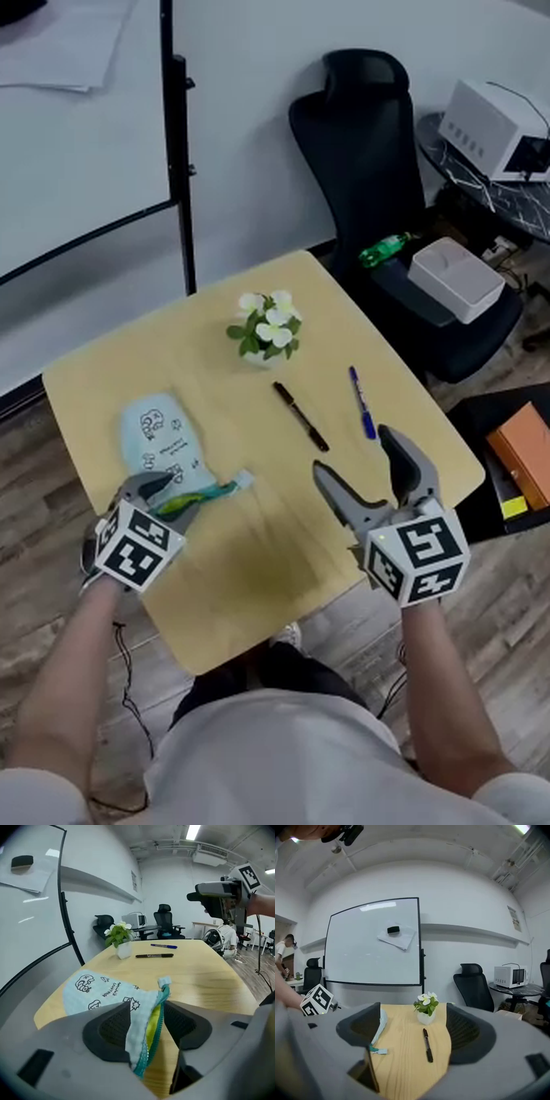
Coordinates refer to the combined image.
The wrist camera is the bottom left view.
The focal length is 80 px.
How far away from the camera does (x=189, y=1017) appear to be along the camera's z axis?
5.0 cm

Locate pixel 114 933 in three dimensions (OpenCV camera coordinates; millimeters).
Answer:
(-83, -103, 281)

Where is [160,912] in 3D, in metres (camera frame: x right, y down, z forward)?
(0.518, -1.176, 1.683)

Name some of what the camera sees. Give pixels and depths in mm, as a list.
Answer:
- pouch [98,990]: 119 mm

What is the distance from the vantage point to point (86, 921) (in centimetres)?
81.0

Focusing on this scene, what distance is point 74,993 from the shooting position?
0.112m

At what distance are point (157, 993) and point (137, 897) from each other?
102.28 inches

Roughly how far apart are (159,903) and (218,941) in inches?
87.11

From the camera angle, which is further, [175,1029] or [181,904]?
[181,904]

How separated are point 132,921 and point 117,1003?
1.313m

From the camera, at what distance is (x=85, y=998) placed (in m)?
0.103

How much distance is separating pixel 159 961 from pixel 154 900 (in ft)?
9.635

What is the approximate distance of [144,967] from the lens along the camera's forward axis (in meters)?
0.265

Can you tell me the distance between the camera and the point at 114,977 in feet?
0.807

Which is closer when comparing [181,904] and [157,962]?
[157,962]

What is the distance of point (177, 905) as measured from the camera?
2.161m

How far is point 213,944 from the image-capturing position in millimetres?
1011

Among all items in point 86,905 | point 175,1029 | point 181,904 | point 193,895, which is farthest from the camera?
point 181,904
